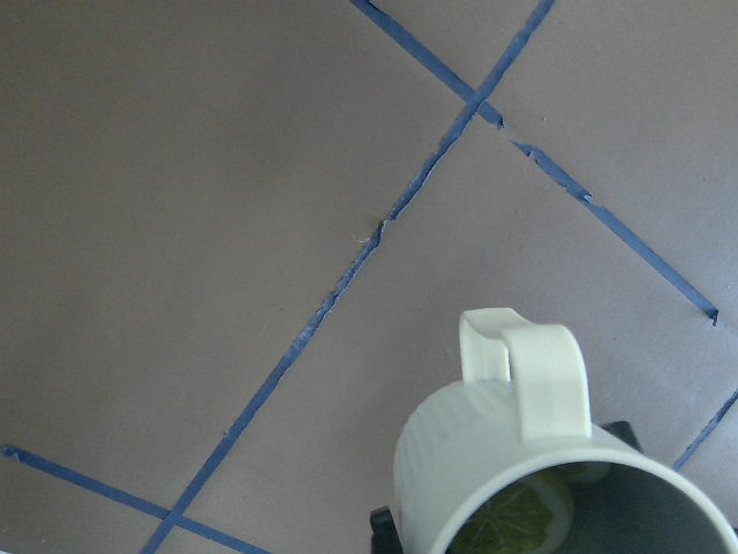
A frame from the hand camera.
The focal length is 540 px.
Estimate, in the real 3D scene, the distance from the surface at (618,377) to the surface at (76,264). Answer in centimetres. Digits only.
45
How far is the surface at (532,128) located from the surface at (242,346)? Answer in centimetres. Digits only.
27
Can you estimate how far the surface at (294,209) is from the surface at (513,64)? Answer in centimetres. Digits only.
19
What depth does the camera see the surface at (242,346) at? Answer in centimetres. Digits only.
40
